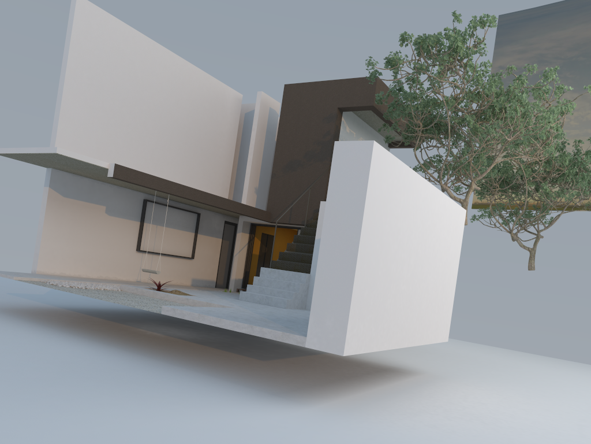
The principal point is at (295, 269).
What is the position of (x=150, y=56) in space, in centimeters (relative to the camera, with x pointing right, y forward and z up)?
(-348, 1220, 510)

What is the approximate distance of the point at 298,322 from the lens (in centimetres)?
744

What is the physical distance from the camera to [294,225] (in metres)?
13.8

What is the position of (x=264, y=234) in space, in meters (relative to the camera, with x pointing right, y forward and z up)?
(-0.95, 15.60, 1.09)

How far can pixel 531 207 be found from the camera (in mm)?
21406

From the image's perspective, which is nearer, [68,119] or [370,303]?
[370,303]

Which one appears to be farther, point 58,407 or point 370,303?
point 370,303

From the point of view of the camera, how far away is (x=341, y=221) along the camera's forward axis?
223 inches

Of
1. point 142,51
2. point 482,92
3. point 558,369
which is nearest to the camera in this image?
point 482,92

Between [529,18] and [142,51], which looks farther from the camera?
[529,18]

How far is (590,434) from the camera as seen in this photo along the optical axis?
20.7ft

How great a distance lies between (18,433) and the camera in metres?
3.73

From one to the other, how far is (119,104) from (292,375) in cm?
790

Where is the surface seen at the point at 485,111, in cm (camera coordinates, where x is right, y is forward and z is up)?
(423, 1134, 352)

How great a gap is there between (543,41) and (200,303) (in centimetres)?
2060

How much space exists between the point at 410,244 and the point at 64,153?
604 cm

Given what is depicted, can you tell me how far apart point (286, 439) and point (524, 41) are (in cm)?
2348

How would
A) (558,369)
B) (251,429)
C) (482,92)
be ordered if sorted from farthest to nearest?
(558,369) > (482,92) > (251,429)

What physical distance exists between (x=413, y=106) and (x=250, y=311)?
5.67 meters

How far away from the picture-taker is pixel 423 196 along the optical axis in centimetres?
708

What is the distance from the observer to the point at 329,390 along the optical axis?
263 inches

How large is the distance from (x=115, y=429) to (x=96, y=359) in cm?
265

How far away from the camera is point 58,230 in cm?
1073
